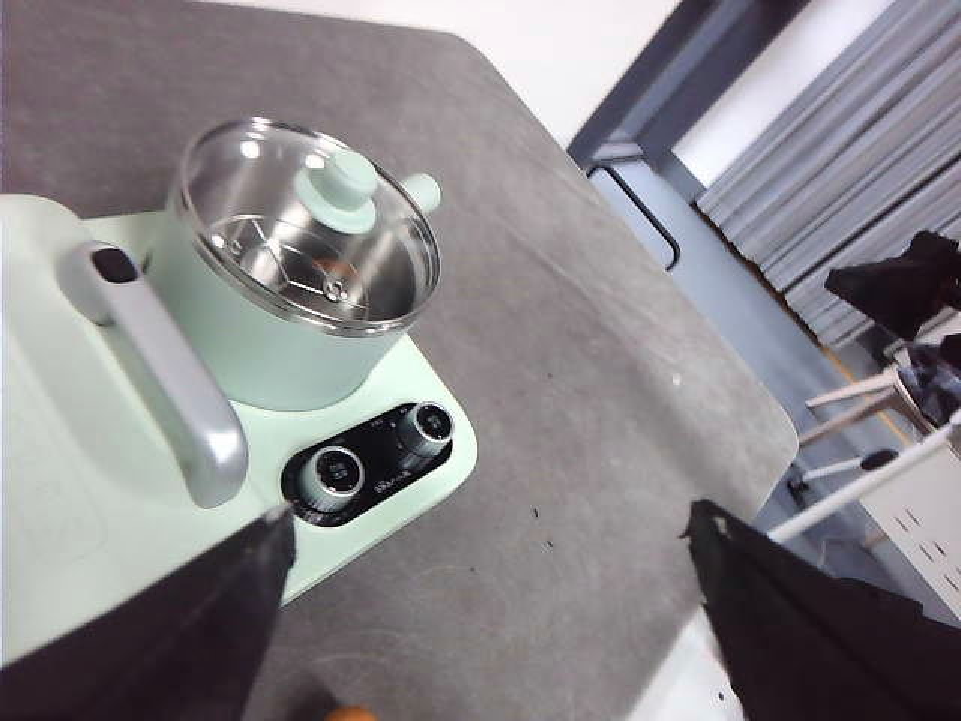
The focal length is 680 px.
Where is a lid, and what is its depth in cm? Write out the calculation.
Position in the image: (305, 226)
Endpoints: (178, 176), (437, 279)
Apparent size = sqrt((437 - 178)**2 + (279 - 176)**2) = 279 px
Actual size ~ 15.5 cm
Distance from the camera = focal length * actual size / apparent size = 680 * 15.5 / 279 = 37.8 cm
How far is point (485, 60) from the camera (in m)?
1.060
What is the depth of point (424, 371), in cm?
50.7
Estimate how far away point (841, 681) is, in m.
0.077
